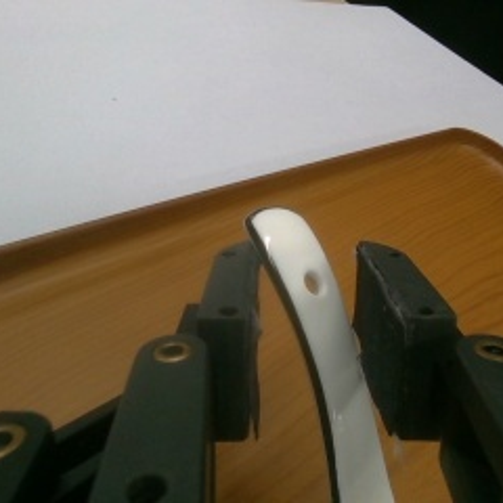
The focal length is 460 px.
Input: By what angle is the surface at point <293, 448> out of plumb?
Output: About 89°
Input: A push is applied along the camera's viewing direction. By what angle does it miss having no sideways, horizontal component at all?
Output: About 47°
